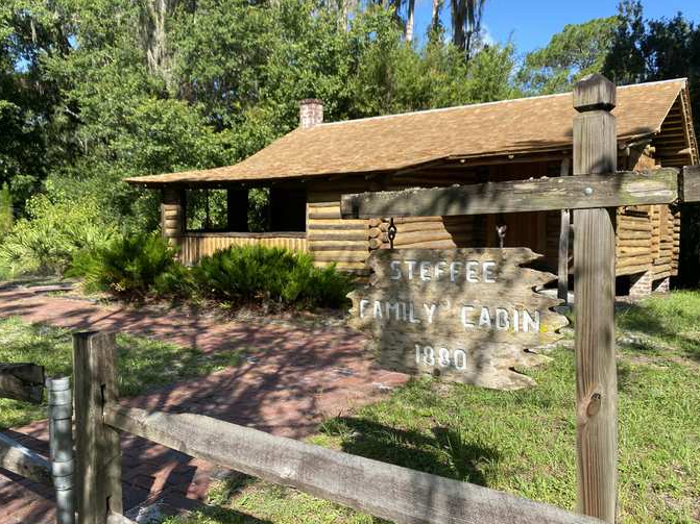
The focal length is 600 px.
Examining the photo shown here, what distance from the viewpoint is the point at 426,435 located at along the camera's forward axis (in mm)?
4521

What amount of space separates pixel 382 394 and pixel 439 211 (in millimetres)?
3556

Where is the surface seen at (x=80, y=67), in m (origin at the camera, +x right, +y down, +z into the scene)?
(-11.69, -8.47, 25.62)

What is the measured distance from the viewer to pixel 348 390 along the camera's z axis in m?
5.89

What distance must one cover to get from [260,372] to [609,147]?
5.11m

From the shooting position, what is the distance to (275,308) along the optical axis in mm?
10256

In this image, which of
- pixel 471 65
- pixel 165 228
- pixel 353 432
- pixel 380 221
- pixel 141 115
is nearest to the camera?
pixel 353 432

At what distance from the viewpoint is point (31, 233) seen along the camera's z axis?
16.8 meters

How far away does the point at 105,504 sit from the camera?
95.7 inches

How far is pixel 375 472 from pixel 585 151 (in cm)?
131

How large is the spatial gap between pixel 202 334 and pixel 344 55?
17924mm

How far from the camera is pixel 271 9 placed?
968 inches

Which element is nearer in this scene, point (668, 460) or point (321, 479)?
point (321, 479)

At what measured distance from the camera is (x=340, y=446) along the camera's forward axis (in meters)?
4.30

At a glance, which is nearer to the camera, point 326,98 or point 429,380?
point 429,380

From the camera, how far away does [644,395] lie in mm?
5556

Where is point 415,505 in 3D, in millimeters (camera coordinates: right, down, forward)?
(189, 705, 1727)

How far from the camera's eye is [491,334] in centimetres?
246

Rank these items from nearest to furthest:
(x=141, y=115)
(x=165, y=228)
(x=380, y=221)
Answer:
(x=380, y=221) → (x=165, y=228) → (x=141, y=115)

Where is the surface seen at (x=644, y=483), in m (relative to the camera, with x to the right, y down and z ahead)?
(1.79, 1.35, 3.68)

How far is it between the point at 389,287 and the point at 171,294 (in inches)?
364

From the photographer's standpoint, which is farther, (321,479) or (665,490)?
(665,490)

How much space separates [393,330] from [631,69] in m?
22.4
